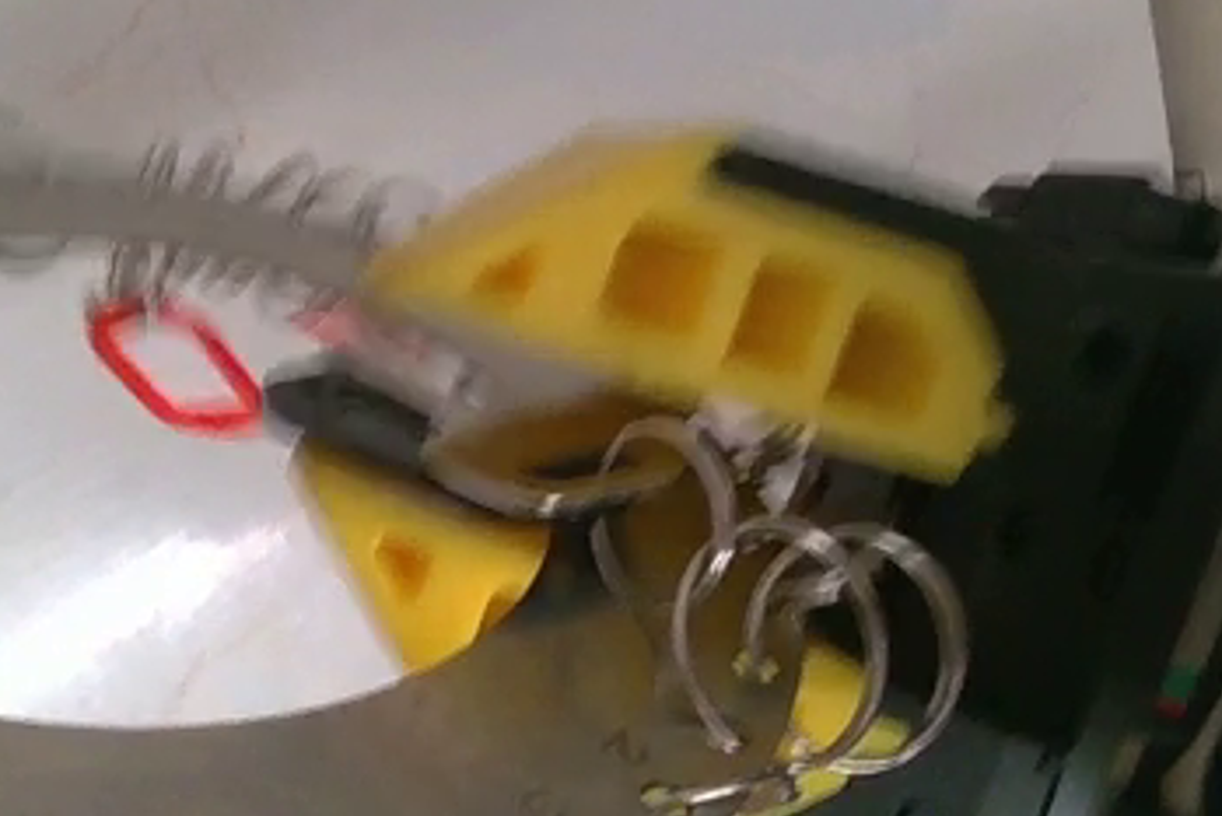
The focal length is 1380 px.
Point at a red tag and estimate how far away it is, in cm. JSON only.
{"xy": [225, 418], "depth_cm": 32.8}
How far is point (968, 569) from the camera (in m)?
0.15
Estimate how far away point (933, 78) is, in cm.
50.5
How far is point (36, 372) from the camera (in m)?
0.30
